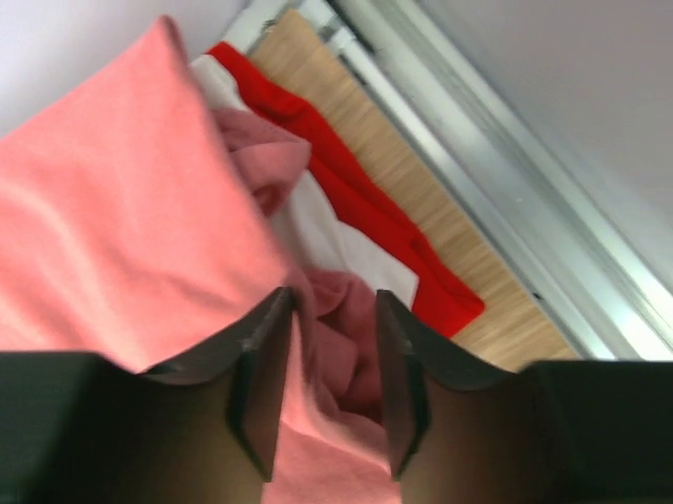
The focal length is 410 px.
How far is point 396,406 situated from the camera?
0.10 meters

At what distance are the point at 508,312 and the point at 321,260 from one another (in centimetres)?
9.7

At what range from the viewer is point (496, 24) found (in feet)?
0.75

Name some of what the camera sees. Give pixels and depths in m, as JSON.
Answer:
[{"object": "salmon-pink tee", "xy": [117, 200], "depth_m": 0.161}, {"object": "metal frame rail", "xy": [494, 179], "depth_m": 0.226}]

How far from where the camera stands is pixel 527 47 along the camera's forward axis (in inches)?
8.82

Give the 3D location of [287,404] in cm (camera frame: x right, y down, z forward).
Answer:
(-1.7, 5.1, 13.7)

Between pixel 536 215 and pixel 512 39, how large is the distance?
9.9 cm

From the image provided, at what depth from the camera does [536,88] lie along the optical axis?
0.737 feet

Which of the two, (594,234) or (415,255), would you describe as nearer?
(415,255)

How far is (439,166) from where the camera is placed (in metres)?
0.22

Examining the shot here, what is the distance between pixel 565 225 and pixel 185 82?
0.20 m

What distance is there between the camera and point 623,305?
0.699 ft

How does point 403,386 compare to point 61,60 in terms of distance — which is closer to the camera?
point 403,386

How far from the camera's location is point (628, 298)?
213 mm

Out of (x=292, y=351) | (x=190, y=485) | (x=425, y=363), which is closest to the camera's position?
(x=190, y=485)

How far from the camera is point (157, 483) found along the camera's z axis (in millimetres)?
50

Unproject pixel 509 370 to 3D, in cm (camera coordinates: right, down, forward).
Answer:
(8.6, 6.0, 20.6)

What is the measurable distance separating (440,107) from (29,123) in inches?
7.89
